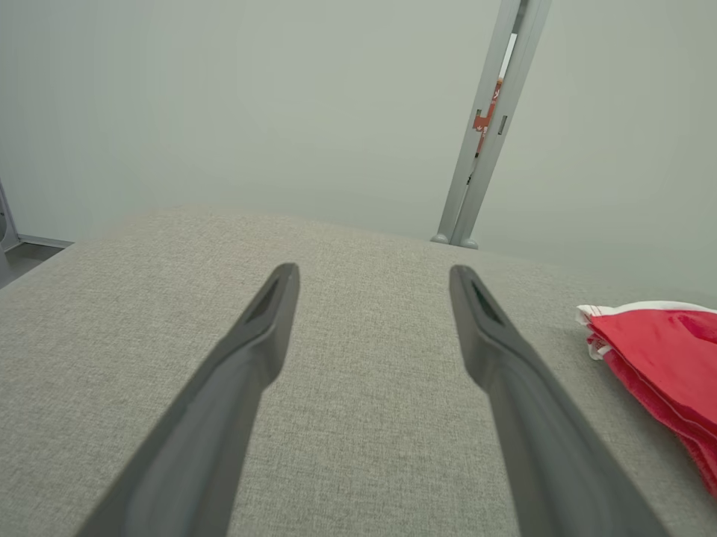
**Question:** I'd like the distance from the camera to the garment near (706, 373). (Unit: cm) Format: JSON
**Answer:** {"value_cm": 24.0}

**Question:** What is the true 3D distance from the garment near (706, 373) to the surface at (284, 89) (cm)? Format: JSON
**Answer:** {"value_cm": 69.1}

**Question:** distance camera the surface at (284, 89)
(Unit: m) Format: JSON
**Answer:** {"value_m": 0.658}

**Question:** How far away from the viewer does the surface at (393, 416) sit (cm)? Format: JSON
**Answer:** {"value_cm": 22.9}

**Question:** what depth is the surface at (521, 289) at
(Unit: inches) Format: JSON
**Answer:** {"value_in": 15.1}

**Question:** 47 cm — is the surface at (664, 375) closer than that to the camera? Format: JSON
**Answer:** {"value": true}

